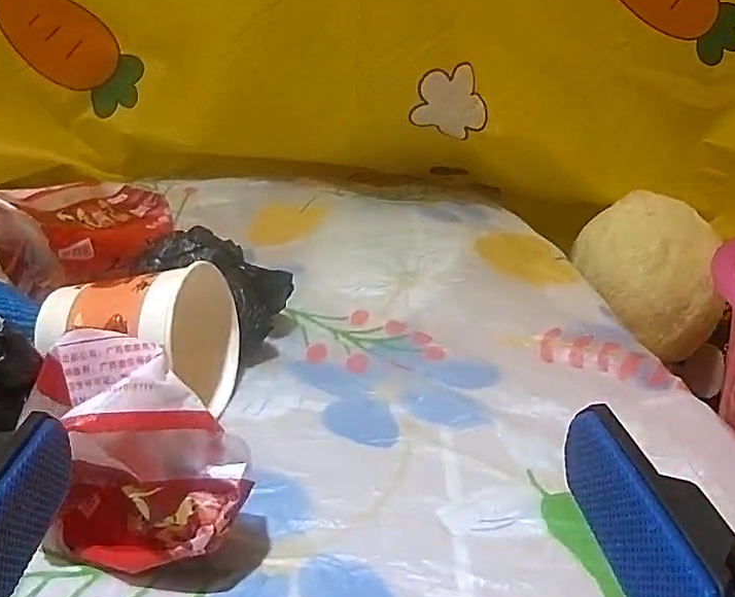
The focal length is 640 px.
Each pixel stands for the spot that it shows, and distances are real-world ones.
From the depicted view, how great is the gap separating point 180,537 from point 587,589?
142 millimetres

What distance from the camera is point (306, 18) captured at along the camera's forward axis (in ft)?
1.451

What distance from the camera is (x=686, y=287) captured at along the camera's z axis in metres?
0.446

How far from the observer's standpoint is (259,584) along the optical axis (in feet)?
0.668

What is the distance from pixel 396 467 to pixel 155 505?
11.0 cm

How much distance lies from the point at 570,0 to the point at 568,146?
0.136 metres

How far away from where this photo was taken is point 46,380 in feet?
0.619

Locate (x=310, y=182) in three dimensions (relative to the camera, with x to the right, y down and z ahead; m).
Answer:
(-0.049, -0.100, 0.542)

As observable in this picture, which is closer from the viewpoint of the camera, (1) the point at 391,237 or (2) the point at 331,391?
(2) the point at 331,391

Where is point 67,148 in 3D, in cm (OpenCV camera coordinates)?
(-28.2, -13.9, 54.1)

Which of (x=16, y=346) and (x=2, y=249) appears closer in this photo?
(x=16, y=346)

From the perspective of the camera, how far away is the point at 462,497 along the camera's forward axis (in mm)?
248

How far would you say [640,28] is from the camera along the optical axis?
0.524 metres

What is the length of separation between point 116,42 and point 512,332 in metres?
0.426

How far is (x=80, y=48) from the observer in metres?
0.511

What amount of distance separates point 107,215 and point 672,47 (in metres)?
0.520

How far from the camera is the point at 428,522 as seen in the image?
23.5 cm

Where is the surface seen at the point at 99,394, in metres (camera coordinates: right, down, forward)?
(-0.082, 0.031, 0.182)

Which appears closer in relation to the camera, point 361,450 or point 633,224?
point 361,450

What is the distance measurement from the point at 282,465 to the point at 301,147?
329 millimetres

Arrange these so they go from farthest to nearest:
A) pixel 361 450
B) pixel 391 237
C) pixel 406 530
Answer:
pixel 391 237
pixel 361 450
pixel 406 530

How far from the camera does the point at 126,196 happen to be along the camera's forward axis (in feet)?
1.461

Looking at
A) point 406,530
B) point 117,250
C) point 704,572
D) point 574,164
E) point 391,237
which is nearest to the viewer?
point 704,572
